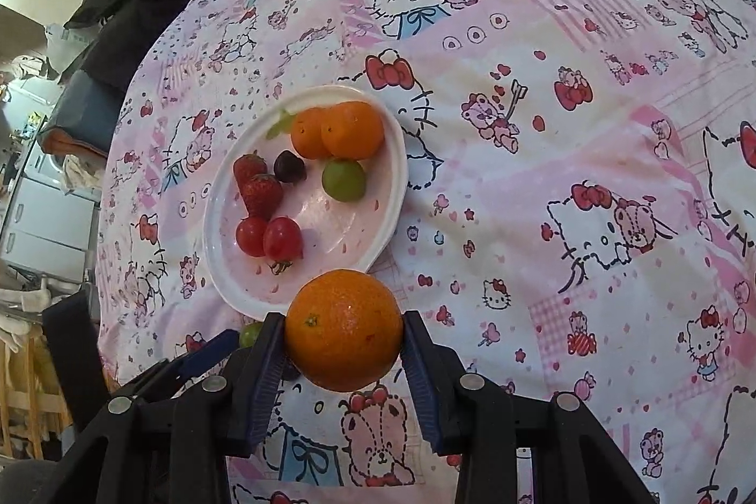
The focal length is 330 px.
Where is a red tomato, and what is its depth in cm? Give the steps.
Location: (250, 229)
Edge pixels: (249, 255), (252, 217)
Span in the image = sqrt((252 - 249)**2 + (255 - 217)**2) = 38 px
True span ~ 3.1 cm
Depth = focal length * true span / span in the image = 330 * 3.1 / 38 = 26.9 cm
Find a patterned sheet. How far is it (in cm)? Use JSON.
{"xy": [572, 48], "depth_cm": 15.5}
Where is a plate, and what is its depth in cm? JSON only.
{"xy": [343, 234], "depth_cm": 24.4}
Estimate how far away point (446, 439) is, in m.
0.06
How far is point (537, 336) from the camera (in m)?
0.14
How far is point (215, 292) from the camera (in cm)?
28.0
